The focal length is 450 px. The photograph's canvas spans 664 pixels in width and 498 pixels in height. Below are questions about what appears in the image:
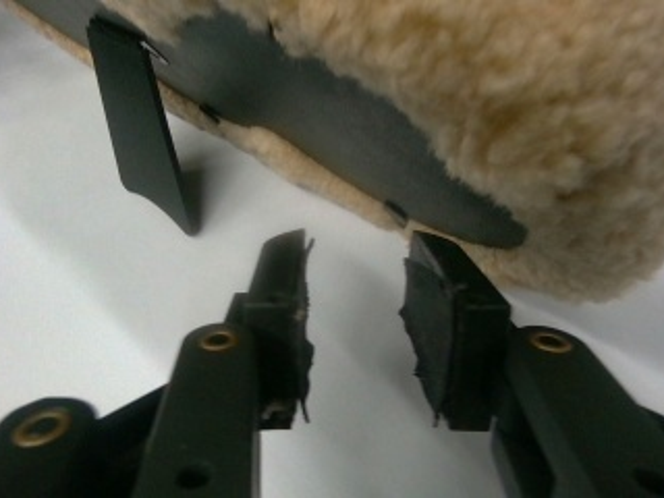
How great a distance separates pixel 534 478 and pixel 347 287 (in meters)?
0.096

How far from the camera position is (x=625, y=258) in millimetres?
73

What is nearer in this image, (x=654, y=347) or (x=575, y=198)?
(x=575, y=198)

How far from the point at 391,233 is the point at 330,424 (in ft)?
0.224

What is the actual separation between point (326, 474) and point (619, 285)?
91mm

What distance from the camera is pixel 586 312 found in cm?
13.8

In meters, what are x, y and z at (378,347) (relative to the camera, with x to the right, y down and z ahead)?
(0.015, 0.031, 0.144)

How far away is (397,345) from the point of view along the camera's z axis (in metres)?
0.143

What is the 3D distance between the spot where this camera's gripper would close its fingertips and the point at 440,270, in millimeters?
33

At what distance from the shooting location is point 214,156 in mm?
197

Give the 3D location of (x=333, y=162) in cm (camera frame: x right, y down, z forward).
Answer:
(0.0, -2.8, 14.8)

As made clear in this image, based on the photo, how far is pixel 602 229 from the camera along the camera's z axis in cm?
6.4

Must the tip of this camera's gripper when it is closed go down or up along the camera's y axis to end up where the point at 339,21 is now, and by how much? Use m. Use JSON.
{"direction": "up", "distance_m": 0.032}

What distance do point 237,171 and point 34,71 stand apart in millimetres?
168

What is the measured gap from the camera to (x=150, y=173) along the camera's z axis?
0.558 feet

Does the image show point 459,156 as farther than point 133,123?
No

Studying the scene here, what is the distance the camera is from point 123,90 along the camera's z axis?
15.0 centimetres

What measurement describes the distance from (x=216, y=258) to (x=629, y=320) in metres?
0.137

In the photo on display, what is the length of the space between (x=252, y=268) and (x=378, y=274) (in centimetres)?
4.7

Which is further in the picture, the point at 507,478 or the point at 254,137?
the point at 254,137

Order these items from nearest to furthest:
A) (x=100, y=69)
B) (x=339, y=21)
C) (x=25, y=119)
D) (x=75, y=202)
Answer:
(x=339, y=21) → (x=100, y=69) → (x=75, y=202) → (x=25, y=119)

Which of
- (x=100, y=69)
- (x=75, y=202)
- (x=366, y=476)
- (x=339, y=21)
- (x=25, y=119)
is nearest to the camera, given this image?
(x=339, y=21)

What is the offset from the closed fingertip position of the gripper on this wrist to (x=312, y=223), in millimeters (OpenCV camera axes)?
(-12, -16, 59)

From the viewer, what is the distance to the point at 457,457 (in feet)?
0.412

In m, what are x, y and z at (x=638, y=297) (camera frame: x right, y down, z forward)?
(0.091, 0.014, 0.137)

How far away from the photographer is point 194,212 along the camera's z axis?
0.184 metres

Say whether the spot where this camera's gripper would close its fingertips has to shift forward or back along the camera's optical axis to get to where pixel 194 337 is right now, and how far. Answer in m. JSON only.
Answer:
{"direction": "back", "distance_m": 0.040}
